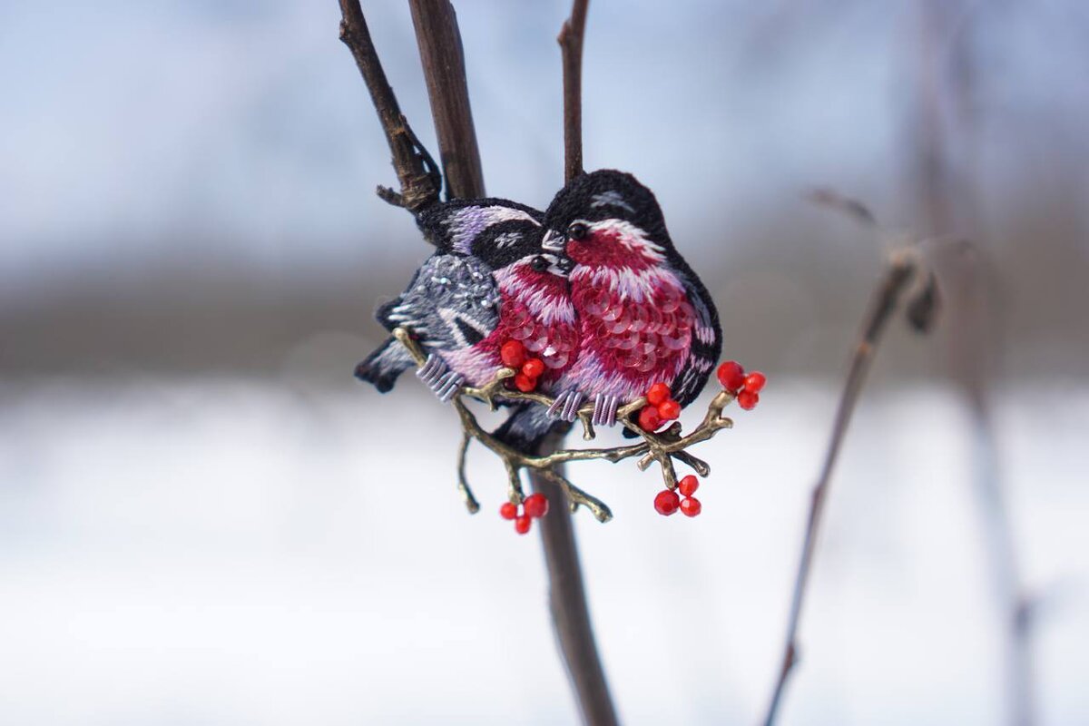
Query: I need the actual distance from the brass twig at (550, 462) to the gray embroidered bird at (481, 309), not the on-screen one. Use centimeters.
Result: 2.7 centimeters
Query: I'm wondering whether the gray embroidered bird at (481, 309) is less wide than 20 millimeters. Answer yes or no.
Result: no
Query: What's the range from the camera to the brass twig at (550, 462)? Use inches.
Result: 6.0 inches
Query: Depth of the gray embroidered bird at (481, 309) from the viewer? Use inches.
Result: 6.0 inches
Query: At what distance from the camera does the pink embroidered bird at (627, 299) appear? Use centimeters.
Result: 15.0 centimeters
